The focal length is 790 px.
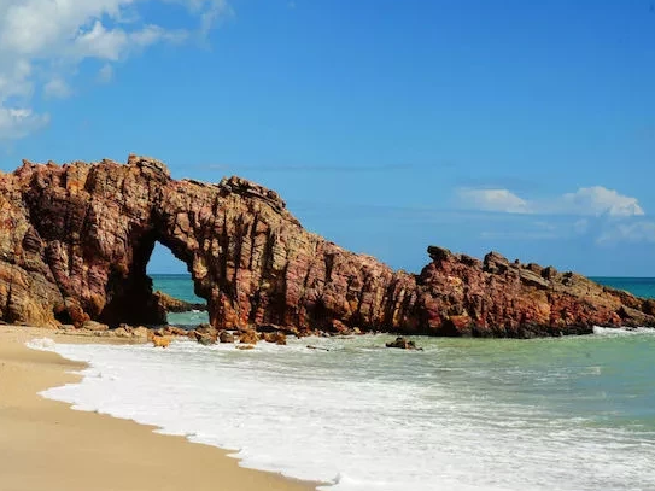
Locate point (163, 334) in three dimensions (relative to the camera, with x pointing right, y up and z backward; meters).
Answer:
(-6.85, -3.73, -32.71)

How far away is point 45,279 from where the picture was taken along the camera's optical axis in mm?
35963

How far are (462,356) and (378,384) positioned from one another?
10324 millimetres

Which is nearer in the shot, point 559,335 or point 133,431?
point 133,431

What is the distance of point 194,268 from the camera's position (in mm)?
38721

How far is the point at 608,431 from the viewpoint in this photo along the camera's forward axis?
13.7 meters

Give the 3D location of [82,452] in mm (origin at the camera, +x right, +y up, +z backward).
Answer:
(-3034, -2573, -9666)

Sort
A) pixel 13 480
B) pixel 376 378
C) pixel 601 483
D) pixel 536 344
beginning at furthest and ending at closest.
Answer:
pixel 536 344
pixel 376 378
pixel 601 483
pixel 13 480

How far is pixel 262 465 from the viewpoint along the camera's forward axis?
9.72m

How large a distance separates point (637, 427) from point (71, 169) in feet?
99.6

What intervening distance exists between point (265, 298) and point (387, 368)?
15.3 metres

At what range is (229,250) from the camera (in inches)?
1516

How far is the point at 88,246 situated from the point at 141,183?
403 cm

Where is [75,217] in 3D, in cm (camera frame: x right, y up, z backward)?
(-1193, 131, -3670)

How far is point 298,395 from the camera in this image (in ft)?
54.9

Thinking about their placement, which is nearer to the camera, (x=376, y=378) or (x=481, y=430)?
(x=481, y=430)

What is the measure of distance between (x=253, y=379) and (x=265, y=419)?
6.44 m

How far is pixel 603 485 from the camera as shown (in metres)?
9.58

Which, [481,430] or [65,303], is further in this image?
[65,303]

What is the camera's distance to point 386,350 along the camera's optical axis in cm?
3129

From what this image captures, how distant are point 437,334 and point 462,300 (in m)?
2.15

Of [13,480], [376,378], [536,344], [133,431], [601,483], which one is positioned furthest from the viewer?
[536,344]

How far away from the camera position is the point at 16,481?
7813 mm
